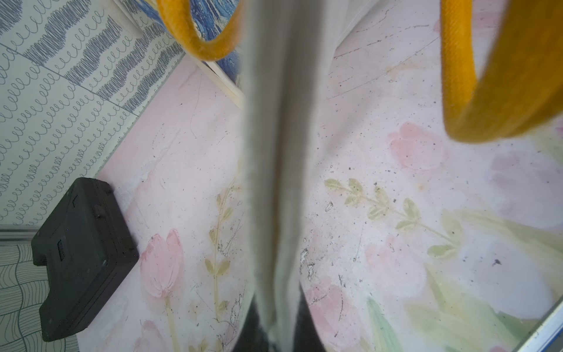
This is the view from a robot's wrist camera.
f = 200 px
<question>How far laterally do the gripper fingers have to travel to be aligned with the black case at (83, 243)? In m, please. Reply in plain English.</question>
<answer>It comes to 0.354 metres to the left.</answer>
<question>find the forward offset of the black case at (83, 243) from the fingertips along the tool axis
In m, please. Reply in plain English.</question>
<answer>Approx. 0.202 metres.</answer>
